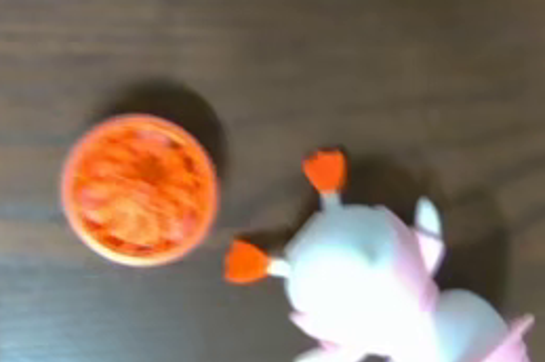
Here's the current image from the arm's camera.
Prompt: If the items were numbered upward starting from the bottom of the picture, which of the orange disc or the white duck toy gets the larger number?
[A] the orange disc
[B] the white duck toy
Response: [A] the orange disc

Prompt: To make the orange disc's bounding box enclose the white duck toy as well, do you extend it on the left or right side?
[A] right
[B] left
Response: [A] right

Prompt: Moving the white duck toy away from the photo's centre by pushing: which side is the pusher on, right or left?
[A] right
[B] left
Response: [B] left

